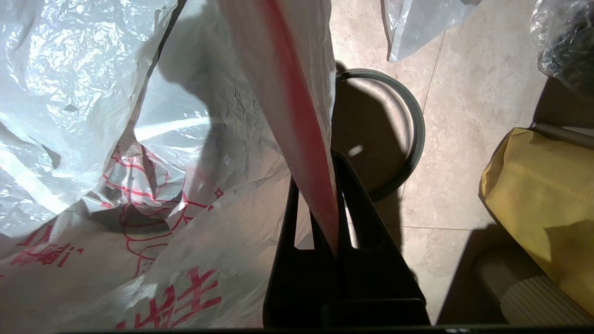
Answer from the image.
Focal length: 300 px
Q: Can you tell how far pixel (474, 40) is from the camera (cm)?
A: 49.8 cm
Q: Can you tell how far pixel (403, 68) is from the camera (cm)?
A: 50.8 cm
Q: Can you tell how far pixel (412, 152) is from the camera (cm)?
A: 56.2 cm
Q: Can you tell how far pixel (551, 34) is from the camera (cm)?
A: 49.6 cm
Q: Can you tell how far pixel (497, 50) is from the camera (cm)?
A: 50.7 cm
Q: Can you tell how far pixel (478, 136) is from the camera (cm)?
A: 56.0 cm
